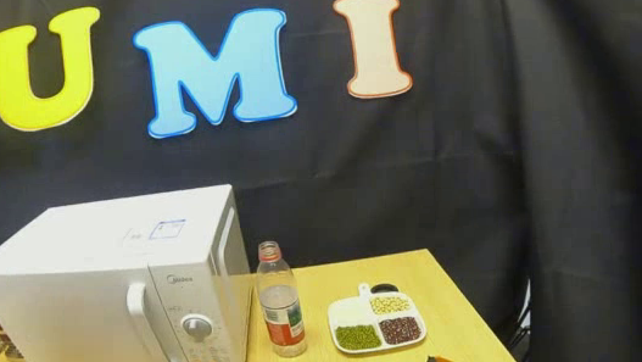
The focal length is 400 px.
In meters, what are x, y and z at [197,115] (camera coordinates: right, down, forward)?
(-0.255, -0.158, 0.773)

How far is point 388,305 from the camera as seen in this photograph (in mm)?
636

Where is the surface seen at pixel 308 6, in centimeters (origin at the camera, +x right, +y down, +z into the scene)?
(-2.6, -43.0, 76.6)

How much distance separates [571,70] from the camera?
63.0cm

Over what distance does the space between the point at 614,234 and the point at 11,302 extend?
1.039 metres

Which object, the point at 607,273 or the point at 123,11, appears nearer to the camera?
the point at 607,273

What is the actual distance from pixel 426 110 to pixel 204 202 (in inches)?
21.27

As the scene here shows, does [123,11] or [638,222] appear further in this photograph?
[123,11]

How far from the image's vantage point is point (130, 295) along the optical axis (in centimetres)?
41.8

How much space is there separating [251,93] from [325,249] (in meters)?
0.421

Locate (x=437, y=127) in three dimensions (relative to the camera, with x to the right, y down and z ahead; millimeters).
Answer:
(267, -142, 855)

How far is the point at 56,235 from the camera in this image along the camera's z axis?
0.517m

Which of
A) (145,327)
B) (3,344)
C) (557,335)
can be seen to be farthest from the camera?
(557,335)

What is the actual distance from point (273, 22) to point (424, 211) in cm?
58.7

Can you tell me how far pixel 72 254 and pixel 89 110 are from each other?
0.423 meters

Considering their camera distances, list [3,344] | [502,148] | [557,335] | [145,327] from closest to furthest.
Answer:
[145,327] → [3,344] → [557,335] → [502,148]

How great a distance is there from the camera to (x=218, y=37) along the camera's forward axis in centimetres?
74.8

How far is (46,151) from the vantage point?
717 mm

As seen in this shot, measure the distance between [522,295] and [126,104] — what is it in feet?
3.681

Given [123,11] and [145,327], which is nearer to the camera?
[145,327]

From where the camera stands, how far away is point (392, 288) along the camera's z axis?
0.693 meters

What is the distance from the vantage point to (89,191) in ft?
2.478

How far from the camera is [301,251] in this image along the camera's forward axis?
857 mm
